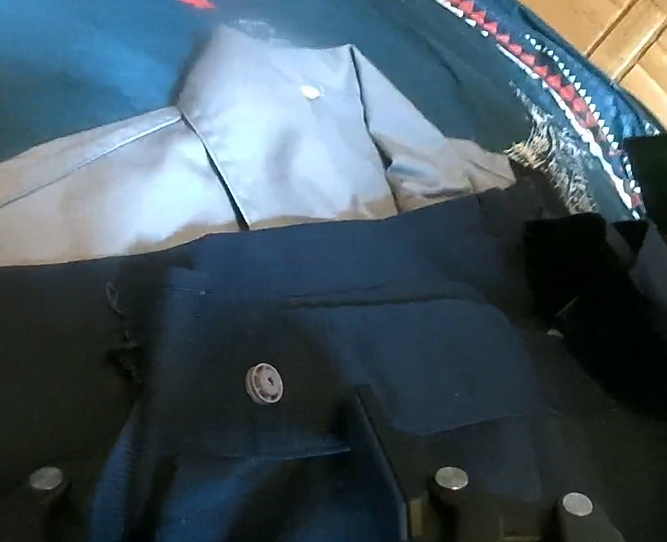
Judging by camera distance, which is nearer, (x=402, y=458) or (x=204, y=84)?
(x=402, y=458)

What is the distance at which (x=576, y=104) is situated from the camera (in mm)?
628

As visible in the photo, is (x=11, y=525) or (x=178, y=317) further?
(x=178, y=317)

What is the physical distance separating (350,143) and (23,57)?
163 mm

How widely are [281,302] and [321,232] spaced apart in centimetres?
3.9

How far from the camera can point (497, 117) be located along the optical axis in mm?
391

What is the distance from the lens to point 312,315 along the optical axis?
14.4cm

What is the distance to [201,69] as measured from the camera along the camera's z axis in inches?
7.67

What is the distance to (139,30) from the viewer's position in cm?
19.4

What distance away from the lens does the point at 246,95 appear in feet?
0.63

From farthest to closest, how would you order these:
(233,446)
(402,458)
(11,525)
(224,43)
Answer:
(224,43), (233,446), (402,458), (11,525)

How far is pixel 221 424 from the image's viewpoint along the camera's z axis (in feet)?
0.35

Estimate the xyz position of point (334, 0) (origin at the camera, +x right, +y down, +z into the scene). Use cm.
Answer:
(1.1, -26.4, 37.8)

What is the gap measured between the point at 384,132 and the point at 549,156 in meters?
0.28

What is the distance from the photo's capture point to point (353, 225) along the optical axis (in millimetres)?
181

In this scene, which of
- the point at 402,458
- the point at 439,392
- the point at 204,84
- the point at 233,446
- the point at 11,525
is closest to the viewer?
the point at 11,525

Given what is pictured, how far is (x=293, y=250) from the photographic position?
157mm

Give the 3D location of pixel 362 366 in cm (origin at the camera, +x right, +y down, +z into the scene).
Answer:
(1.0, 3.1, 14.1)

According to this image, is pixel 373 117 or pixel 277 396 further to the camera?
pixel 373 117

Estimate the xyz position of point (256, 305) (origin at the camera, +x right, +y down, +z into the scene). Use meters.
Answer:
(-0.024, 0.011, 0.136)

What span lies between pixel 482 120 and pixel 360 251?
0.26 meters

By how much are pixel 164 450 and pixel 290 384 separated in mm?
41

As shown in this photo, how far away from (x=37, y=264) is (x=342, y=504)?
0.11 metres
